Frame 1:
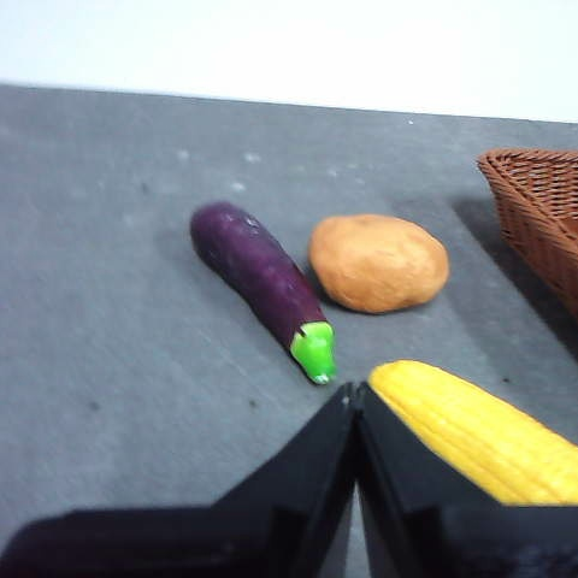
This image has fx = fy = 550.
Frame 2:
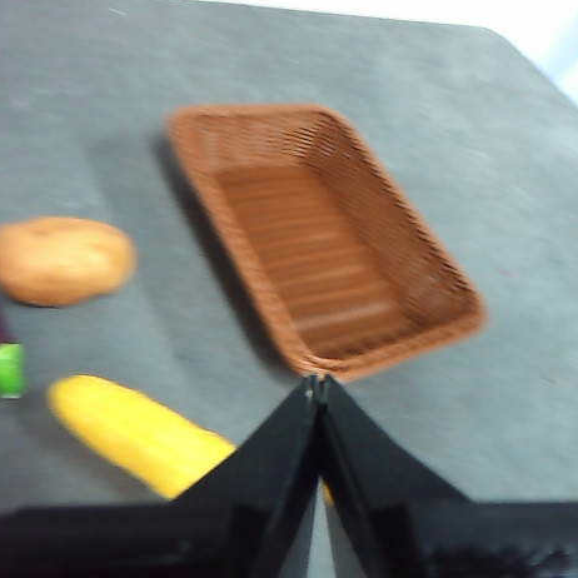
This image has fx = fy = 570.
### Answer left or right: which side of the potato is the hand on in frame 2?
right

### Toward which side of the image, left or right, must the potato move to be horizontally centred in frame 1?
left

